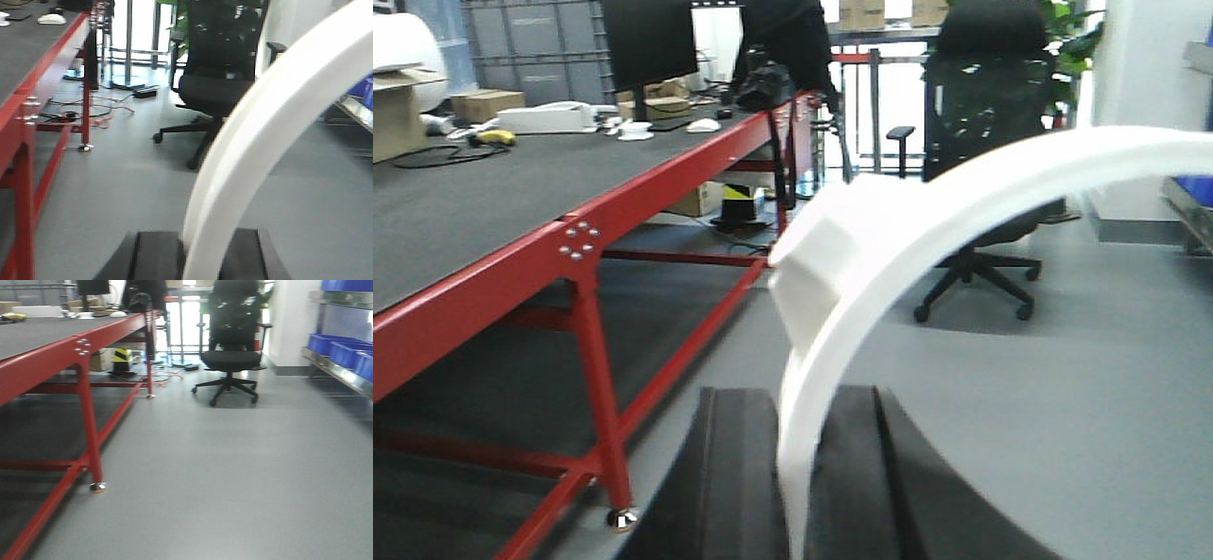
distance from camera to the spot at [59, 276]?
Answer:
1.61m
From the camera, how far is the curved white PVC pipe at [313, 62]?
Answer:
0.08m
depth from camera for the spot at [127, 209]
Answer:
2.03m
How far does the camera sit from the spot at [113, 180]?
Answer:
2.24m
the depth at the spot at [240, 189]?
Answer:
0.08m
